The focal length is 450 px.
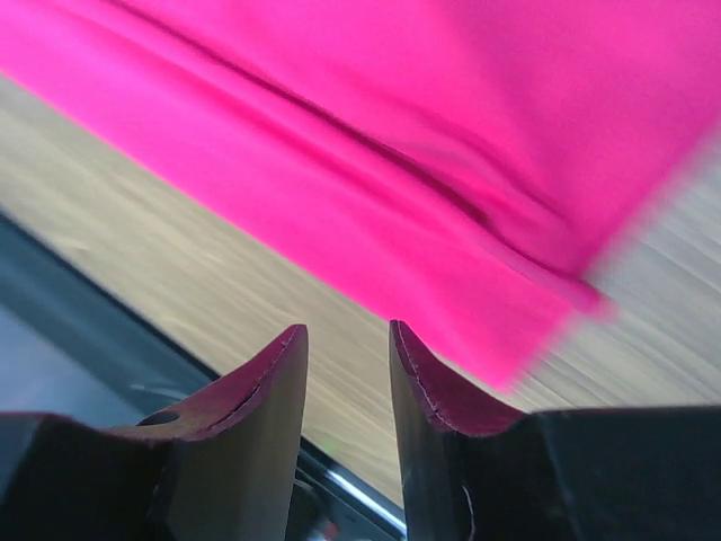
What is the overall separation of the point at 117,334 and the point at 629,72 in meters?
0.418

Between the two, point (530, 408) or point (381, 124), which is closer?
point (381, 124)

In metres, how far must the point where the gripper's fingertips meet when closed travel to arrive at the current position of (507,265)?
0.106

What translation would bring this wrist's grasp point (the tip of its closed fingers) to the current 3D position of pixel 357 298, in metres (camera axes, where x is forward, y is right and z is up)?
(0.120, 0.002, 0.005)

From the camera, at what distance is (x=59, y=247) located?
377 millimetres

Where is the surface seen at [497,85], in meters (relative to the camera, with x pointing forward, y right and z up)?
(0.181, 0.055, 0.077)

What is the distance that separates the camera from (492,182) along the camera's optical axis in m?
0.202

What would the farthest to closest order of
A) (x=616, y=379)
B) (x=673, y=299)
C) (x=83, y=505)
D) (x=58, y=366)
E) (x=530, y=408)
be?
(x=58, y=366) > (x=530, y=408) > (x=616, y=379) > (x=673, y=299) > (x=83, y=505)

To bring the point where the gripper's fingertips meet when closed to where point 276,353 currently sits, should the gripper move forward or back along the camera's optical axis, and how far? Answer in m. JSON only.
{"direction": "back", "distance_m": 0.036}

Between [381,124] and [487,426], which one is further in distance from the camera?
[381,124]

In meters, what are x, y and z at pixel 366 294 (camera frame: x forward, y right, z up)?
(0.265, 0.002, -0.012)

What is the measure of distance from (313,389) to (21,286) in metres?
0.323

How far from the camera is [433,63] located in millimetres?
186

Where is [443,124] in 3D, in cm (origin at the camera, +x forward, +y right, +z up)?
(19.7, 3.6, 6.6)

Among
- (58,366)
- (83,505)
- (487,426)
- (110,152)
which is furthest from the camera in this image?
(58,366)

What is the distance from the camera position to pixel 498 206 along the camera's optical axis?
0.207m

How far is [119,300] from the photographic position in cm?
37.8

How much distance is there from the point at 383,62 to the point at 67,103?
22.5 cm

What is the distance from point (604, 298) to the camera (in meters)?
0.209

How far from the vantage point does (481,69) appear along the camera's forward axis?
0.591 ft

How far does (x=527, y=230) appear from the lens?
20.7cm

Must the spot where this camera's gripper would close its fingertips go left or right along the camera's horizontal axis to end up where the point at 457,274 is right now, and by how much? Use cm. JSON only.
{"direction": "right", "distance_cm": 5.5}

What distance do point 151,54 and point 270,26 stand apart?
0.081 m

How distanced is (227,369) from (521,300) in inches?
9.63

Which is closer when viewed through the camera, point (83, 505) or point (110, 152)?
point (83, 505)

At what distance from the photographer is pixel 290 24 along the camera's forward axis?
0.666ft

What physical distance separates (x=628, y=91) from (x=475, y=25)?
63 millimetres
